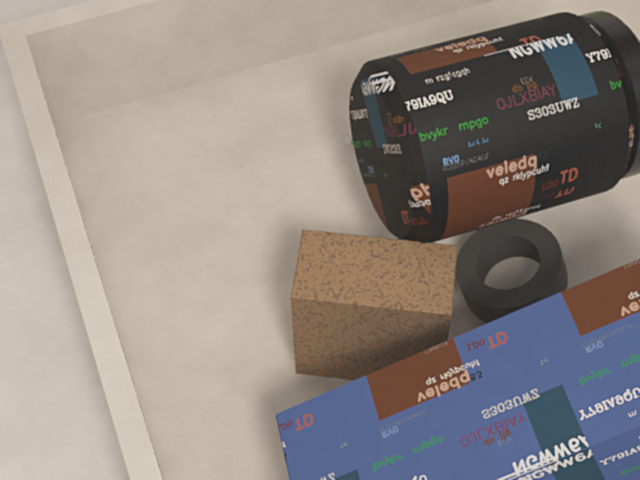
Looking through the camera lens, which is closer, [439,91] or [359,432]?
[359,432]

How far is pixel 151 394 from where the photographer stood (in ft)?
1.88

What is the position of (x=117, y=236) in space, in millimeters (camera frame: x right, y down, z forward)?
(-108, -2, 624)

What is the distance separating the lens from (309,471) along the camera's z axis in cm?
46.9

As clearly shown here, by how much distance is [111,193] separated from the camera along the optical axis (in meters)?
0.64

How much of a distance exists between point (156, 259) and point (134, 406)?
0.14m

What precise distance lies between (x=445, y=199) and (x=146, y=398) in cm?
18.0

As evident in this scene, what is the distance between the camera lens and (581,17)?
55.0 cm

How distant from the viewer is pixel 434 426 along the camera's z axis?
0.46 m

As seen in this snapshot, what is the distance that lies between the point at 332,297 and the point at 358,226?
0.12 meters

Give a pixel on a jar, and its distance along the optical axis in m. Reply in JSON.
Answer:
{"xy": [498, 123], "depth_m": 0.505}

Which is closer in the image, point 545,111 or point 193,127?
point 545,111

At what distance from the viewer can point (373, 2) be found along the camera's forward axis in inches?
26.83

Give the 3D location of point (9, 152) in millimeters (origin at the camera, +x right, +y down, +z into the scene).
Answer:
(-175, -49, 661)

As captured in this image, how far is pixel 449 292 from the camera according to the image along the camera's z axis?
1.692ft

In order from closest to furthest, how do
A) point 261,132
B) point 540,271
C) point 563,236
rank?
point 540,271
point 563,236
point 261,132

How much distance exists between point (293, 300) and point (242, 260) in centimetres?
10.2

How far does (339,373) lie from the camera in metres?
0.57
